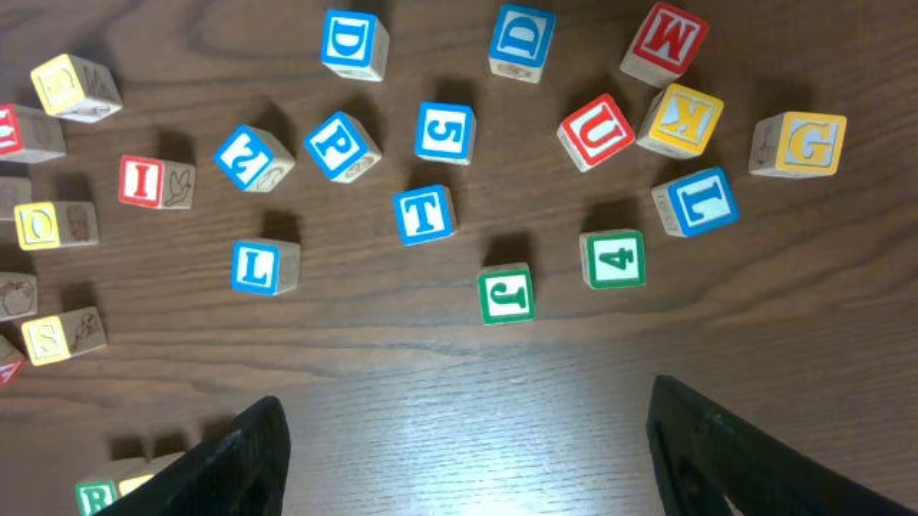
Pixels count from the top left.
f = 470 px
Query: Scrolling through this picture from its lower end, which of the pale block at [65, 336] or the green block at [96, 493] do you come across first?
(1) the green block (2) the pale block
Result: 1
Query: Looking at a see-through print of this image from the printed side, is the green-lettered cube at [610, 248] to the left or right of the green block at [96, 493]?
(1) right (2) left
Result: 1
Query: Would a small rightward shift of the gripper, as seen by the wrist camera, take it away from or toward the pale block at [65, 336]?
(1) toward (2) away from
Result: 2
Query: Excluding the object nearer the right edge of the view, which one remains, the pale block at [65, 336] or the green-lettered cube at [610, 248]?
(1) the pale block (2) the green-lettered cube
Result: 1
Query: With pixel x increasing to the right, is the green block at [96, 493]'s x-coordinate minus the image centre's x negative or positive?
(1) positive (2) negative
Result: 2
